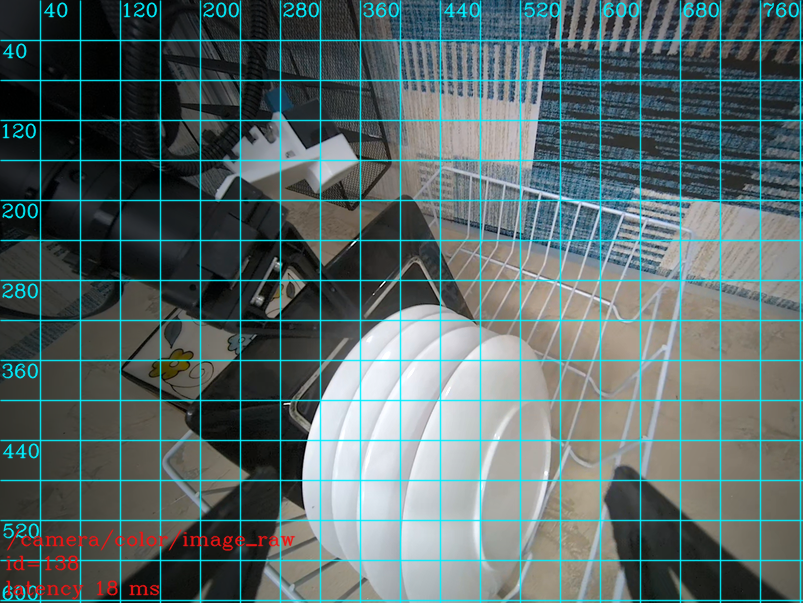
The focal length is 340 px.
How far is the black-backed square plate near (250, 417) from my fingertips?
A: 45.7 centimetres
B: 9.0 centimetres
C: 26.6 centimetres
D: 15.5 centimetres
D
